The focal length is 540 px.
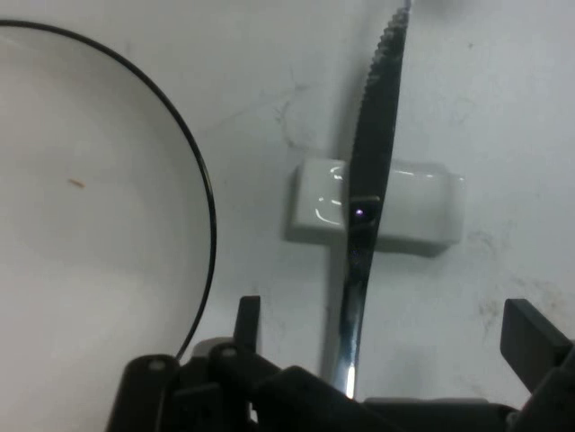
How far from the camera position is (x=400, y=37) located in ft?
0.725

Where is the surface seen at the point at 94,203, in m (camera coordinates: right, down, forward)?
(-0.085, -0.005, 0.240)

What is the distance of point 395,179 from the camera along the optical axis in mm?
235

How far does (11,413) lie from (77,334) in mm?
40

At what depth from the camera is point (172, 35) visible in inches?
9.97

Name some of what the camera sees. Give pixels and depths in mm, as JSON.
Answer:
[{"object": "knife", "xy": [368, 217], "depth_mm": 229}]

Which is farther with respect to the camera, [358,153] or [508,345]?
[358,153]

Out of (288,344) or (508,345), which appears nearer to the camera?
(508,345)

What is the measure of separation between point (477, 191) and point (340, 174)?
0.214ft

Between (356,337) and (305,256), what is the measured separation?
0.136 feet

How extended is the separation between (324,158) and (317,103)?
0.032 metres

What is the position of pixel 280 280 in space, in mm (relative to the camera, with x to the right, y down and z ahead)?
(-3, 29, 240)

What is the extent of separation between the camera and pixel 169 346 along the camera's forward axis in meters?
0.226

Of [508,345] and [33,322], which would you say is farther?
[33,322]

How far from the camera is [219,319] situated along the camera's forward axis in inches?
9.33

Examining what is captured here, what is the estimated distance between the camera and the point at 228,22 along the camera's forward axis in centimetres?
25.5

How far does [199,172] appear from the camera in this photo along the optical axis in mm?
236

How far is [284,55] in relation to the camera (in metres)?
0.253
